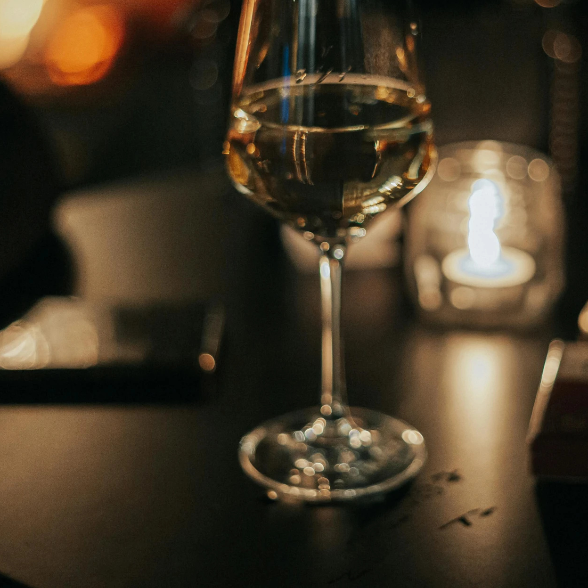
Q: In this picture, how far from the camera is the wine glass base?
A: 638mm
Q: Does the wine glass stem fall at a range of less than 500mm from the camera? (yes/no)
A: no
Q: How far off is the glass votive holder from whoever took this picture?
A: 804mm
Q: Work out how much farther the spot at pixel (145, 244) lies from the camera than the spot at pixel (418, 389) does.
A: 168mm
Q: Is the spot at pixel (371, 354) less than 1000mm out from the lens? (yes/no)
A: yes
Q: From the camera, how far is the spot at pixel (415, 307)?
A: 780mm
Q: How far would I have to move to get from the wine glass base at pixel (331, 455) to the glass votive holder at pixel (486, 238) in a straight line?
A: 198mm
